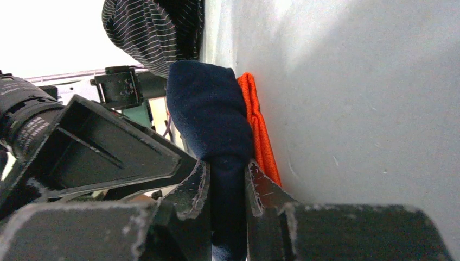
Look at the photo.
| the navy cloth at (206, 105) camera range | 5 inches |
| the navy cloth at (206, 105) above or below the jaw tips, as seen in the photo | above |
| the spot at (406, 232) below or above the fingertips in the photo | below |
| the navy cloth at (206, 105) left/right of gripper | left |
